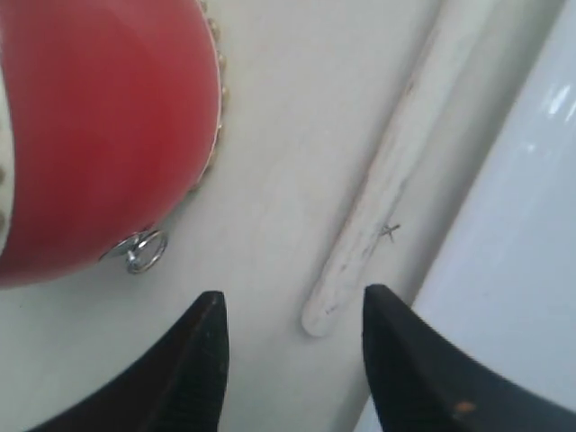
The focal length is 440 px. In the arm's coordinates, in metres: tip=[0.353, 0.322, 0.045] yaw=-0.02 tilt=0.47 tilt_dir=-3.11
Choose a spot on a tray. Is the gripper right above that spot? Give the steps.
Tray: pixel (526, 271)
Spot straight below the gripper: (357, 240)
Offset right in the picture: about 0.056 m
Offset up in the picture: about 0.001 m
Picture right, in the arm's axes = (cos(yaw), sin(yaw)) = (cos(-0.02), sin(-0.02)) = (1.000, -0.020)
Picture up, in the arm's axes = (-sin(yaw), cos(yaw)) = (0.020, 1.000)
Move = offset right * picture right + offset up * picture up = 0.056 * (1.000, -0.020) + 0.001 * (0.020, 1.000) = (0.056, 0.000) m
New position = tip + move = (0.353, 0.322) + (0.056, 0.000) = (0.409, 0.322) m
Length of the move = sqrt(0.056^2 + 0.000^2) = 0.056 m
Lined up (within 0.02 m)? 0.056 >= 0.02, so no
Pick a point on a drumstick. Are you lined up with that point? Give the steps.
Drumstick: pixel (378, 199)
Spot straight below the gripper: (357, 240)
Offset right in the picture: about 0.006 m
Offset up in the picture: about 0.017 m
Picture right, in the arm's axes = (cos(yaw), sin(yaw)) = (cos(-0.02), sin(-0.02)) = (1.000, -0.020)
Picture up, in the arm's axes = (-sin(yaw), cos(yaw)) = (0.020, 1.000)
Move = offset right * picture right + offset up * picture up = 0.006 * (1.000, -0.020) + 0.017 * (0.020, 1.000) = (0.006, 0.017) m
New position = tip + move = (0.353, 0.322) + (0.006, 0.017) = (0.359, 0.339) m
Length of the move = sqrt(0.006^2 + 0.017^2) = 0.018 m
Lined up (within 0.02 m)? 0.018 < 0.02, so yes
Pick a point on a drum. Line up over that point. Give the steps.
Drum: pixel (91, 135)
Spot straight below the gripper: (357, 240)
Offset right in the picture: about -0.049 m
Offset up in the picture: about 0.049 m
Picture right, in the arm's axes = (cos(yaw), sin(yaw)) = (cos(-0.02), sin(-0.02)) = (1.000, -0.020)
Picture up, in the arm's axes = (-sin(yaw), cos(yaw)) = (0.020, 1.000)
Move = offset right * picture right + offset up * picture up = -0.049 * (1.000, -0.020) + 0.049 * (0.020, 1.000) = (-0.048, 0.050) m
New position = tip + move = (0.353, 0.322) + (-0.048, 0.050) = (0.305, 0.372) m
Length of the move = sqrt((-0.048)^2 + 0.050^2) = 0.069 m
Lined up before moving (within 0.02 m)? 0.069 >= 0.02, so no
